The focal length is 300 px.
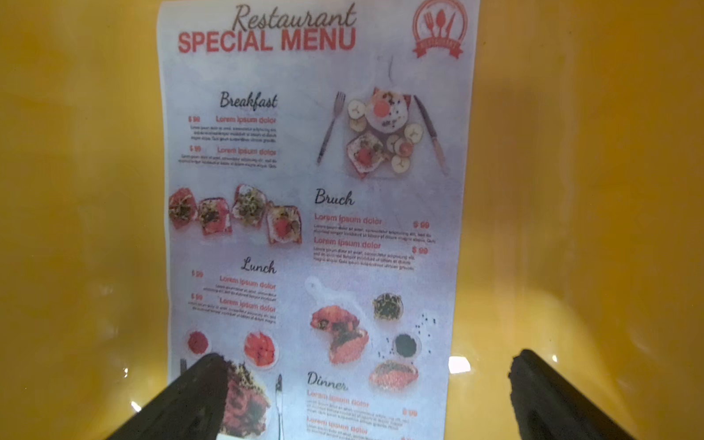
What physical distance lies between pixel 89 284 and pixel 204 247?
0.228 ft

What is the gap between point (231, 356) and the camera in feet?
0.50

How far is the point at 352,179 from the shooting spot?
12.3 centimetres

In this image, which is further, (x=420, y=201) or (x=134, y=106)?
(x=134, y=106)

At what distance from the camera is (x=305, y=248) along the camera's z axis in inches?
5.26

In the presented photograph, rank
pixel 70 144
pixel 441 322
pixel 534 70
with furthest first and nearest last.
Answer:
pixel 70 144
pixel 441 322
pixel 534 70

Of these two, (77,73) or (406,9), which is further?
(77,73)

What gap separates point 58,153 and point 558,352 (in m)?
0.23

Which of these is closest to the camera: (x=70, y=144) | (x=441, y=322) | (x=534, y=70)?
(x=534, y=70)

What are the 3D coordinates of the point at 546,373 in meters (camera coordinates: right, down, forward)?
(0.053, 0.039, 0.080)

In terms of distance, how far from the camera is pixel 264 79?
0.13 m

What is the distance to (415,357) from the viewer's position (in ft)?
0.42

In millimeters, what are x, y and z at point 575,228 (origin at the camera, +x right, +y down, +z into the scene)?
(83, 3, 105)

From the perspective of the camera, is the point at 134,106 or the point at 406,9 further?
the point at 134,106

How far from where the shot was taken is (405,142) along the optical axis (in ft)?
0.38

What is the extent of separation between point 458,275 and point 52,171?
0.19m

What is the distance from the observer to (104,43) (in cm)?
14.0

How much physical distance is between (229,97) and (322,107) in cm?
4.3

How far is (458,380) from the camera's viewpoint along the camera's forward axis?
126mm

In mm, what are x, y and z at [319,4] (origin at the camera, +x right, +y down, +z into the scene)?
(-12, -79, 115)

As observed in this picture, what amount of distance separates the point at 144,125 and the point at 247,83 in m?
0.06

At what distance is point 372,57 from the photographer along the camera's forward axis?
113mm

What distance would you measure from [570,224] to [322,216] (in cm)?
9.6
